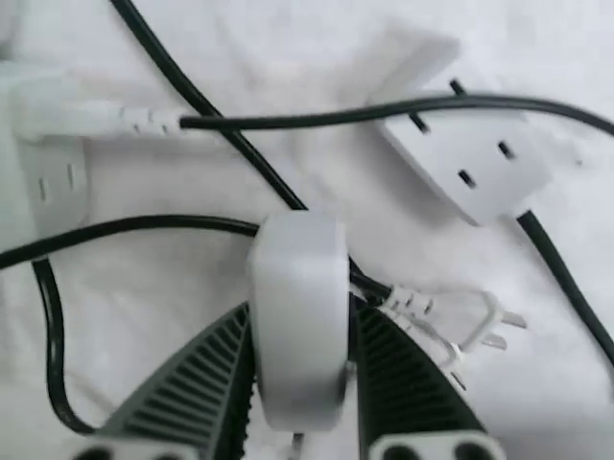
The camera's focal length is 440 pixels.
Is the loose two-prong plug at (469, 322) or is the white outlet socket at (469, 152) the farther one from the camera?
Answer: the loose two-prong plug
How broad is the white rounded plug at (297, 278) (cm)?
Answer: about 2.3 centimeters
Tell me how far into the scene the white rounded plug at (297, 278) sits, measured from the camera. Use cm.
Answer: about 9.8 centimeters
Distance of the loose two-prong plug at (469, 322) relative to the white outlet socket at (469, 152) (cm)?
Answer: about 7.1 centimeters
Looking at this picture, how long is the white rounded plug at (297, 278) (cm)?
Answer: about 5.9 centimeters
